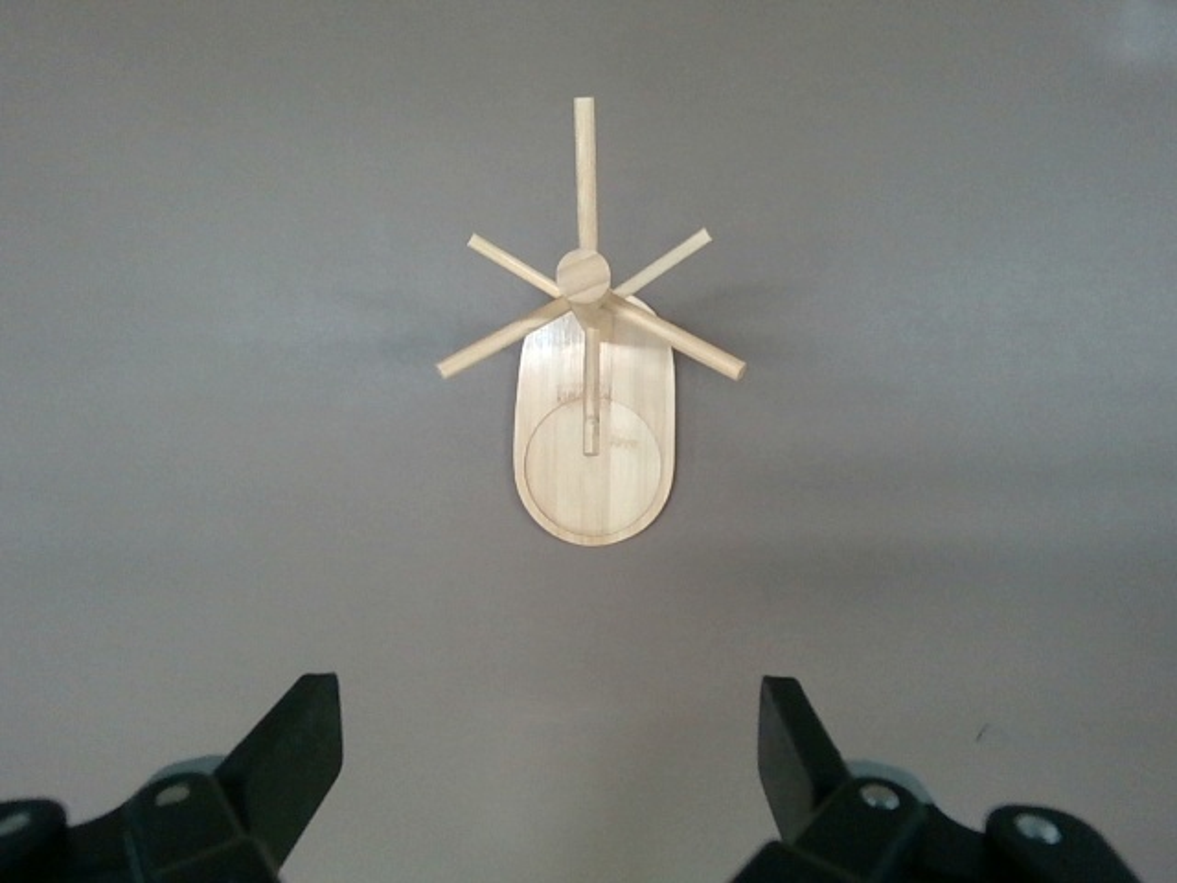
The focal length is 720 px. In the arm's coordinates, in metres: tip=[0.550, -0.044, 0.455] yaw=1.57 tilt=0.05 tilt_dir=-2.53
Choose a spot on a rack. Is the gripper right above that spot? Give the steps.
Rack: pixel (594, 431)
Where the gripper would land: (597, 494)
Offset right in the image ≈ 0.000 m
Offset up in the image ≈ 0.055 m
Image right, in the arm's axes = (cos(yaw), sin(yaw)) = (cos(1.57), sin(1.57)) = (0.001, 1.000)
Image up, in the arm's axes = (-sin(yaw), cos(yaw)) = (-1.000, 0.001)
Move = offset right × image right + offset up × image up = 0.000 × (0.001, 1.000) + 0.055 × (-1.000, 0.001) = (-0.055, 0.000) m
Target = tip + move = (0.550, -0.044) + (-0.055, 0.000) = (0.495, -0.044) m
Length of the move = √((-0.055)² + 0.000²) = 0.055 m
Lined up (within 0.02 m)? 0.055 ≥ 0.02, so no
